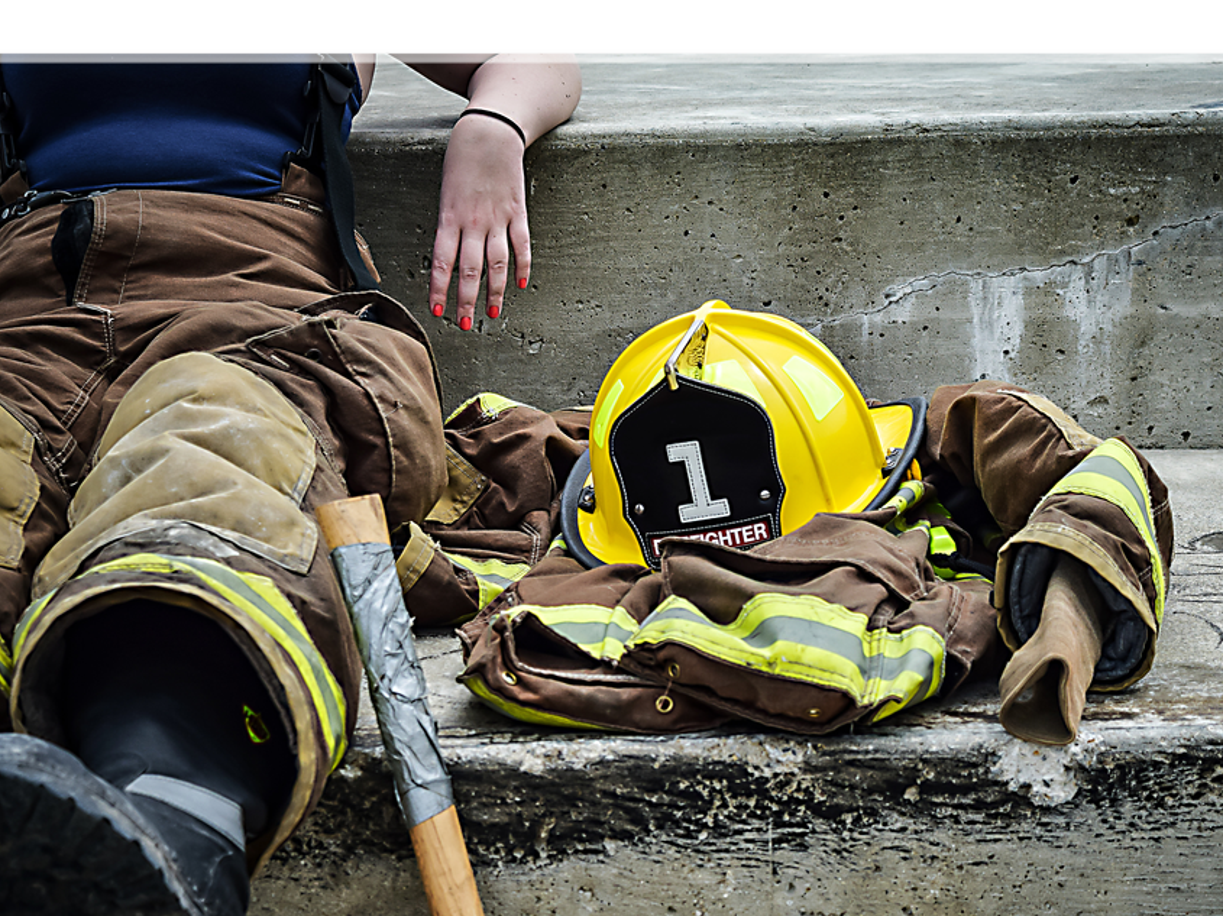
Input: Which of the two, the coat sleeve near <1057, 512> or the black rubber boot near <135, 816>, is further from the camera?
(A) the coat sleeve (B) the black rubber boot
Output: (A) the coat sleeve
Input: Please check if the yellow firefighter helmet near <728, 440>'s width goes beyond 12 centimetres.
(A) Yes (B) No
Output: (A) Yes
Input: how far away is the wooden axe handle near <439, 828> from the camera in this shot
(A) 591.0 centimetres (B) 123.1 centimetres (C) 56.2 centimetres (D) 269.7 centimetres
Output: (B) 123.1 centimetres
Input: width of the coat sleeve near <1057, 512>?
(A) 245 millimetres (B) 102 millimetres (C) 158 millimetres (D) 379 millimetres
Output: (C) 158 millimetres
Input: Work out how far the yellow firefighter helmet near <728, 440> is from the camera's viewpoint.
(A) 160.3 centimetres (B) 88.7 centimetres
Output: (A) 160.3 centimetres
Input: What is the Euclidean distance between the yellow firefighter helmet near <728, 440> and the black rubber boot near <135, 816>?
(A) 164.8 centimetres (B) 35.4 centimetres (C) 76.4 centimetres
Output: (C) 76.4 centimetres
